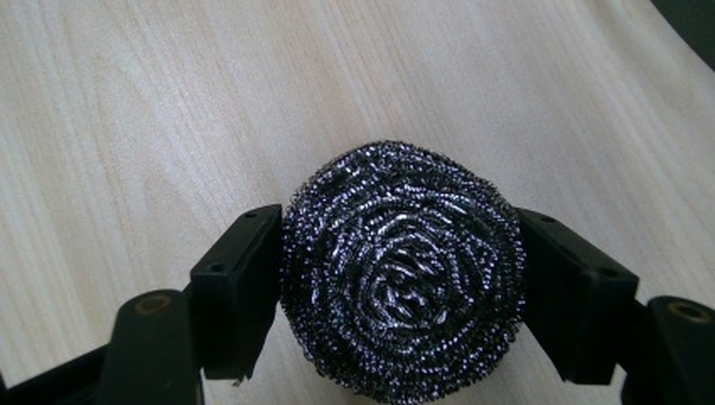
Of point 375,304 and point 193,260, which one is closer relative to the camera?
point 375,304

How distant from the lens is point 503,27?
0.12 metres

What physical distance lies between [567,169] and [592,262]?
59 millimetres

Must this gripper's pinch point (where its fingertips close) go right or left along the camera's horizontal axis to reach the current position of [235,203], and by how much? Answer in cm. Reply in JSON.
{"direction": "left", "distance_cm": 4.8}

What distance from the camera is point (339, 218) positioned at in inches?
2.76

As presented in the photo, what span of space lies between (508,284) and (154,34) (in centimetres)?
12.9

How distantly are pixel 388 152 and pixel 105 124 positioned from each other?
10.1cm

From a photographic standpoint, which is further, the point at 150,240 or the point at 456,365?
the point at 150,240

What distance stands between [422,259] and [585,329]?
0.03 m

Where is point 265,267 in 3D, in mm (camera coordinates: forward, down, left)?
(75, 13, 19)

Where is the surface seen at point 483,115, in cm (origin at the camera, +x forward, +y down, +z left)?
(11.6, -2.7, -4.0)

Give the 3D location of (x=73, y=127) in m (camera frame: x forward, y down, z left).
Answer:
(0.119, -0.024, 0.093)

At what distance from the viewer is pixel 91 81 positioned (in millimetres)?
119

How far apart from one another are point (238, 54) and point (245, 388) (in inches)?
4.22

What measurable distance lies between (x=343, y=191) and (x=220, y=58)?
0.08 metres

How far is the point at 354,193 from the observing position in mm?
70

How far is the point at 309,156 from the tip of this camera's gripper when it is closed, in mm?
32

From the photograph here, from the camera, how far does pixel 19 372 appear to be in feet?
0.38

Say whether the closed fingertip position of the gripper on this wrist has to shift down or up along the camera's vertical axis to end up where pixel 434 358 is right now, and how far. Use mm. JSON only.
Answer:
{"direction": "down", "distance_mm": 23}

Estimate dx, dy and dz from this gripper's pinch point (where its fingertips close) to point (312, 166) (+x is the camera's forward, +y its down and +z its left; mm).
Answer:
(4, -18, 23)

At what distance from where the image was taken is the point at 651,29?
0.12 meters

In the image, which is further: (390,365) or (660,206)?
(660,206)

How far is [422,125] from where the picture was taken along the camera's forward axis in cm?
11.6

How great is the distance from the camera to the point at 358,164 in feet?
0.24

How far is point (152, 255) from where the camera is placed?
0.12m
